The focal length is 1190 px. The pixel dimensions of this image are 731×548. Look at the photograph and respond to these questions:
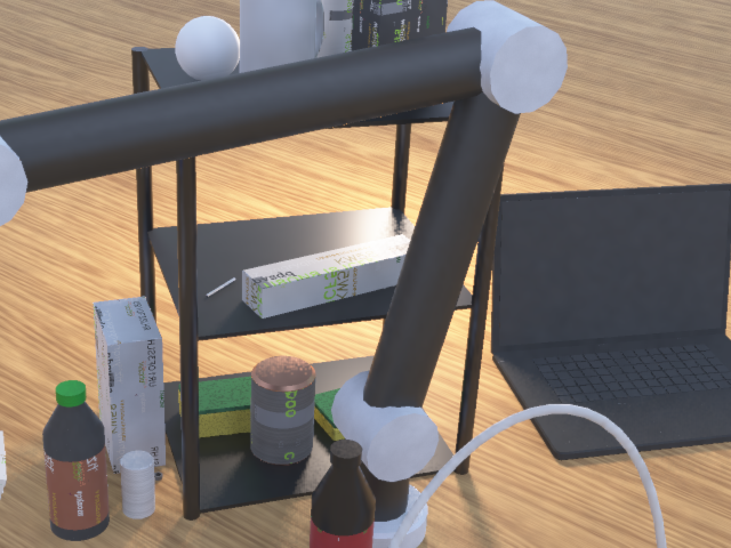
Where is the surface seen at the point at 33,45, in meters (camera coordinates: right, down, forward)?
(-0.774, -0.534, 2.794)

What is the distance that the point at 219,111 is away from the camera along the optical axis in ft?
3.305

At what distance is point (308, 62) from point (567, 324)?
73.8 cm

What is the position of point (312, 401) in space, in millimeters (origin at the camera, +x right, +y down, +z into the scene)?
(-61, 147, 1376)

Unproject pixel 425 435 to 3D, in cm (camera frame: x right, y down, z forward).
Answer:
(6.1, 16.5, 121.5)

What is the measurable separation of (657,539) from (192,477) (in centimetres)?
48.9

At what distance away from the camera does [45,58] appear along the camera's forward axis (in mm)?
2709

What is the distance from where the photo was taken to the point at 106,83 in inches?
101.55

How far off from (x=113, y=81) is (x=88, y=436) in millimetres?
1518

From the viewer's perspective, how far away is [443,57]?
1.058 m

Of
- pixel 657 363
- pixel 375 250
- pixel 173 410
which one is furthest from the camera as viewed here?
pixel 657 363

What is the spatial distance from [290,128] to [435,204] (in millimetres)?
175

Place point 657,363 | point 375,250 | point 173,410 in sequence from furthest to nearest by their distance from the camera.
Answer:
point 657,363 > point 173,410 > point 375,250

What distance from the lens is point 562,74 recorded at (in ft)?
3.568

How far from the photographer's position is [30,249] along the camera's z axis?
1863mm

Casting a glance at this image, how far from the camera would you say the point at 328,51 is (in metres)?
1.286

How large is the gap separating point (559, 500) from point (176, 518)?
0.435 metres

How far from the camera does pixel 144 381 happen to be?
1.329 metres

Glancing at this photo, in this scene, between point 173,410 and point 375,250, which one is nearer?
point 375,250

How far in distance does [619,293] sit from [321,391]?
17.66 inches

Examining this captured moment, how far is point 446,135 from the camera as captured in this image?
1.126m

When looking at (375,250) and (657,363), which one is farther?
(657,363)
